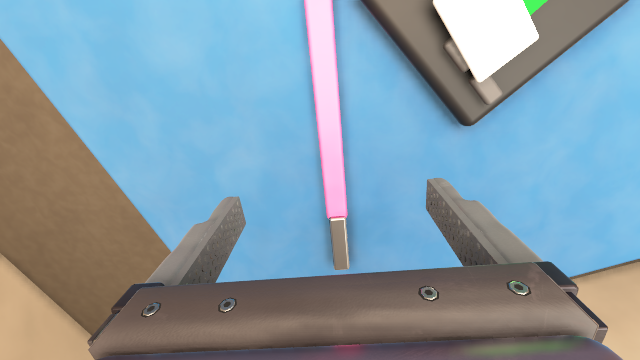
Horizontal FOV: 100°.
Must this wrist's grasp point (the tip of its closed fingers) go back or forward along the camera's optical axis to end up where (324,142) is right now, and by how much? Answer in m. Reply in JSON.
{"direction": "forward", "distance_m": 0.089}

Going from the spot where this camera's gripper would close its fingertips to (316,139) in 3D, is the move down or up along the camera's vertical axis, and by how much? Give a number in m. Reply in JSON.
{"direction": "up", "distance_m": 0.052}

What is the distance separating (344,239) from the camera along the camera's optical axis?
290 millimetres

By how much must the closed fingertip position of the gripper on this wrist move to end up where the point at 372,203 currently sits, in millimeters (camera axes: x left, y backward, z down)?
(-48, -122, 11)

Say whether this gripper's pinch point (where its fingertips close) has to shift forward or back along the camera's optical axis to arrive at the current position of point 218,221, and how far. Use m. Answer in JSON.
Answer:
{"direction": "back", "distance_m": 0.026}

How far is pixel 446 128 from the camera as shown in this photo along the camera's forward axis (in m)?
0.25

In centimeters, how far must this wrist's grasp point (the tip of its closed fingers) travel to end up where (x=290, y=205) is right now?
13.3

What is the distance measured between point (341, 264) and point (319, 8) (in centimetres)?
24.8

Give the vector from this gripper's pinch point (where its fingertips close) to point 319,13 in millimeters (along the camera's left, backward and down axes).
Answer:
(8, -47, -143)

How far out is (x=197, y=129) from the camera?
0.26 metres

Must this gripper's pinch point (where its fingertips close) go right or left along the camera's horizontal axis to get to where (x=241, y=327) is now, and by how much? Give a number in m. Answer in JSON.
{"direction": "left", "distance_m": 0.026}

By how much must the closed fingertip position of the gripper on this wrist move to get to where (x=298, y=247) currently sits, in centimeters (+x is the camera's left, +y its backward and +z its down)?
(3.2, -14.8, 6.4)

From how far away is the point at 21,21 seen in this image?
0.23 m

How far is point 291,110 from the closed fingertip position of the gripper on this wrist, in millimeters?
120

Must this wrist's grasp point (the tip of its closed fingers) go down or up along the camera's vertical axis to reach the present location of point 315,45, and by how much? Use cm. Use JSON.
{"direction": "up", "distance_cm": 12.3}

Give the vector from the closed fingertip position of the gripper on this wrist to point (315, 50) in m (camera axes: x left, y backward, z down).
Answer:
(0.011, -0.058, -0.119)

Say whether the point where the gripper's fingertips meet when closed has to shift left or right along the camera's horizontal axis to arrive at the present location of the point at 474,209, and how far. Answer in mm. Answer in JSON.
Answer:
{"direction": "right", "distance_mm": 60}

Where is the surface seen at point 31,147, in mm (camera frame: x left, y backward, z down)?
(1136, -1065, -128)
